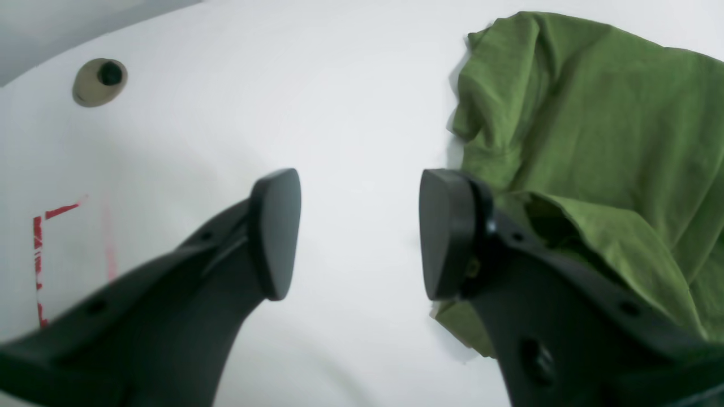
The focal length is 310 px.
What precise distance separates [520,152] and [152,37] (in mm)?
448

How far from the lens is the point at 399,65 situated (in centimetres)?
32.8

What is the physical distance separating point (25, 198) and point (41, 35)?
0.221m

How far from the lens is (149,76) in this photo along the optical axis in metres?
0.358

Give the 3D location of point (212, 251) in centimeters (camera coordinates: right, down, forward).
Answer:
(-3.7, 1.1, 7.3)

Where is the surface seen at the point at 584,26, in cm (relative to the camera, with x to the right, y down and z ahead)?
(21.9, -18.3, 30.7)

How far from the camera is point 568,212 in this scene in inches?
8.85

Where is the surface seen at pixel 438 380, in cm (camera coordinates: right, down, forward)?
(5.6, 13.8, 24.3)

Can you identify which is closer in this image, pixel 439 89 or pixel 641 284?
pixel 641 284

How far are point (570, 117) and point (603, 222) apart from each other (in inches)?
4.38

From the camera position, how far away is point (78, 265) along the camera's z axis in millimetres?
298

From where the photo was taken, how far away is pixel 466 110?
0.999 feet

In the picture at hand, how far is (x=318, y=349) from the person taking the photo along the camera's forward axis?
25.6cm

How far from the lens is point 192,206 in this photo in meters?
0.305

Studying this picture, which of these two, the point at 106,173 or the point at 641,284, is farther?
the point at 106,173

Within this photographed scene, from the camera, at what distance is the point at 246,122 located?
32.7cm

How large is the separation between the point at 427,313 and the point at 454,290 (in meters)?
0.181

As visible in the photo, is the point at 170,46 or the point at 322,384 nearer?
the point at 322,384

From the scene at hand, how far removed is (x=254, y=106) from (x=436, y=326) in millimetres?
285

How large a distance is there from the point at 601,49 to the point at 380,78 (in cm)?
21.9

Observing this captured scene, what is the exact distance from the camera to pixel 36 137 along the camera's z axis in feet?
1.151
